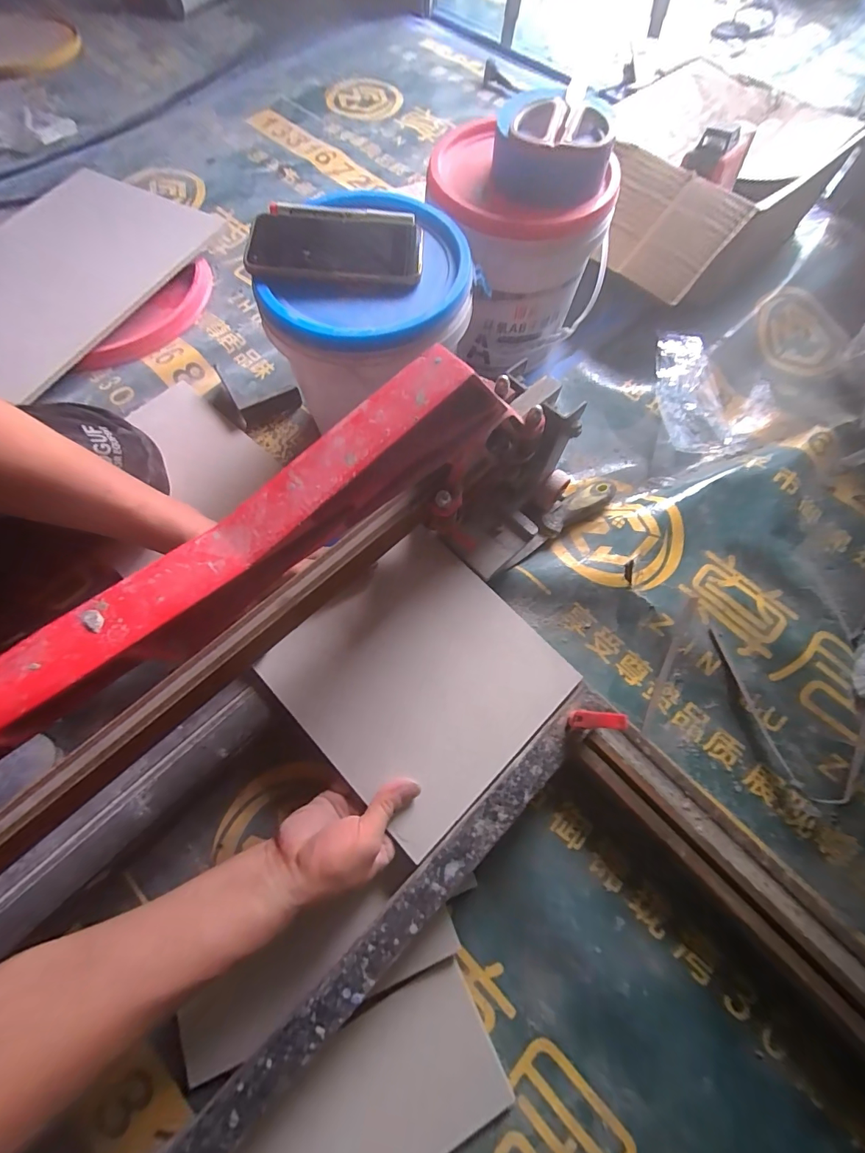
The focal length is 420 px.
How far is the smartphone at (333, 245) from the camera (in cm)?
39.2
